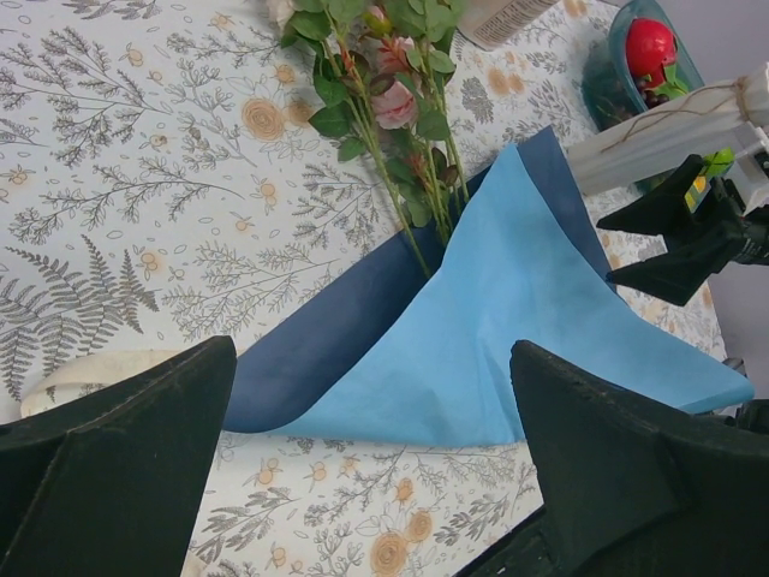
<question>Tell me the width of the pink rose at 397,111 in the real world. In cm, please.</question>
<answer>Approximately 4.2 centimeters.</answer>
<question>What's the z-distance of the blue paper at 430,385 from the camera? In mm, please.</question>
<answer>Approximately 400 millimeters.</answer>
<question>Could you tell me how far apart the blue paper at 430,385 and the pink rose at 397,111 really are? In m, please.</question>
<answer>Approximately 0.262 meters.</answer>
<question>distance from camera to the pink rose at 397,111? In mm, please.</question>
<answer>Approximately 457 millimeters.</answer>
